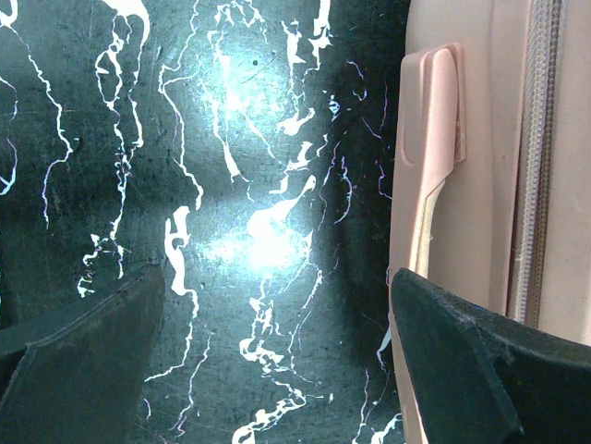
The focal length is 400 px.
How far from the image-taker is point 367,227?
0.251 meters

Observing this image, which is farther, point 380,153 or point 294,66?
point 380,153

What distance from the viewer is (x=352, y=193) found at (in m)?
0.241

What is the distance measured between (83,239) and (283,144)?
0.117 metres

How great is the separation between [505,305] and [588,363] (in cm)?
8.9

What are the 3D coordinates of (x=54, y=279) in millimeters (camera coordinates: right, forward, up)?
(-128, 206, -31)

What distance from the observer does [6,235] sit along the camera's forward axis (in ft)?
0.635

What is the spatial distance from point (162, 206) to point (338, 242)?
0.106 metres

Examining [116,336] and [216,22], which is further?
[216,22]

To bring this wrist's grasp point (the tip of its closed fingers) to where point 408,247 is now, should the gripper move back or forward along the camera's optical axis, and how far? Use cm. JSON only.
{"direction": "forward", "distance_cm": 2.3}

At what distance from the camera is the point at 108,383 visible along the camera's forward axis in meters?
0.101

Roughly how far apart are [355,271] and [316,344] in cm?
5.6

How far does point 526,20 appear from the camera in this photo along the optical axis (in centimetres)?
11.8

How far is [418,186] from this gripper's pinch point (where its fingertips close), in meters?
0.067

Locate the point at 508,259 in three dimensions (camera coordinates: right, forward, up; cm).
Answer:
(7.3, 13.9, -1.3)

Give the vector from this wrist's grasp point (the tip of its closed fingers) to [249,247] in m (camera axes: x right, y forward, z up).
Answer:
(-0.020, 0.083, 0.004)

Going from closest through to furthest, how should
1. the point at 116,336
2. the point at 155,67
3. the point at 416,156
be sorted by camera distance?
the point at 116,336, the point at 416,156, the point at 155,67

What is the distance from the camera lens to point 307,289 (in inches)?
9.87

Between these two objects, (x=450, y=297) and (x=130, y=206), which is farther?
(x=130, y=206)

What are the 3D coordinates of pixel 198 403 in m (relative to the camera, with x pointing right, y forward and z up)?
(-0.062, 0.251, -0.116)

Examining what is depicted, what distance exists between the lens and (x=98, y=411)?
0.311ft

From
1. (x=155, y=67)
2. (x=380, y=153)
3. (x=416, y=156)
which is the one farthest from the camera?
(x=380, y=153)

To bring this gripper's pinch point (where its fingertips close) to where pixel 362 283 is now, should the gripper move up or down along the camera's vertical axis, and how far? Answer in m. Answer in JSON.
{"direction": "down", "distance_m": 0.021}

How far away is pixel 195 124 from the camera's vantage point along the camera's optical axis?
20.5cm

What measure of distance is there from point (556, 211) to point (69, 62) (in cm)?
20.5

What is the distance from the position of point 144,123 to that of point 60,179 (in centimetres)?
5.0

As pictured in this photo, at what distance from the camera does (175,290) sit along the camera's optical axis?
22.7 centimetres
